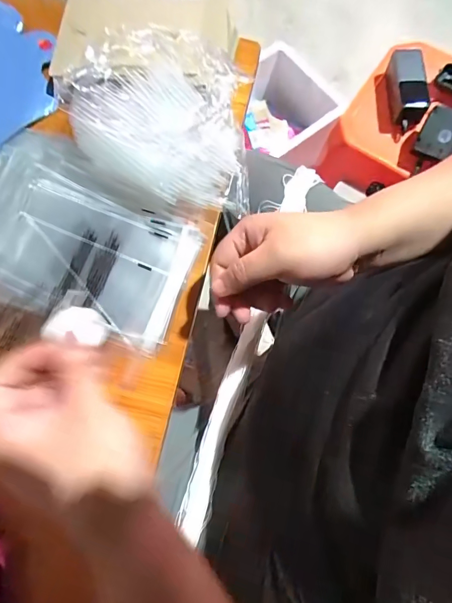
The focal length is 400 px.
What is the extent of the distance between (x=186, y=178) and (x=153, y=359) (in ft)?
0.60

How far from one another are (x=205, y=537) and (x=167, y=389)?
7.17 inches

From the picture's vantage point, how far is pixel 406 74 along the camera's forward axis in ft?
2.38

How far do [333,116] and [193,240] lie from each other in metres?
0.82

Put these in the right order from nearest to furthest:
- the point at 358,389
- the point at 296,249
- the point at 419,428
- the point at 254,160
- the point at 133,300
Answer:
the point at 419,428 < the point at 358,389 < the point at 296,249 < the point at 133,300 < the point at 254,160

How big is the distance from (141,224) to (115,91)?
14.5 centimetres

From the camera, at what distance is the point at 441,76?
75.4 centimetres

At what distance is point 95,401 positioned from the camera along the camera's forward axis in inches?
10.33

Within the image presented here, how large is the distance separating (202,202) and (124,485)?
277 millimetres

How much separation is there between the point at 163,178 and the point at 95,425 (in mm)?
247

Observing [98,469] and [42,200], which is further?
[42,200]

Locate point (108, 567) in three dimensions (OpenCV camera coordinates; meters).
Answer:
(-0.071, 0.161, 0.243)

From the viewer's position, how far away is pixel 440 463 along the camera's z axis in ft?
0.72

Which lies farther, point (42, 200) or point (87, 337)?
point (42, 200)

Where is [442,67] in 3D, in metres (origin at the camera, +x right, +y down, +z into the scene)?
(0.410, -0.444, 0.756)

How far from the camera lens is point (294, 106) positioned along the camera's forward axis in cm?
126.4

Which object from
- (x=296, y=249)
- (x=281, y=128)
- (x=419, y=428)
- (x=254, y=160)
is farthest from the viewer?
(x=281, y=128)

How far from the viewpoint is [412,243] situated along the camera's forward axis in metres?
0.35

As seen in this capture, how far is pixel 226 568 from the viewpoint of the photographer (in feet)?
1.40

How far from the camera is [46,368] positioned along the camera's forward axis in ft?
0.88

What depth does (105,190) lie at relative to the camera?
1.406 feet

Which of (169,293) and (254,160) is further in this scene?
(254,160)

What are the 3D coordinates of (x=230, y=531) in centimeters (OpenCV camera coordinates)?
(0.5, 25.3, 44.0)
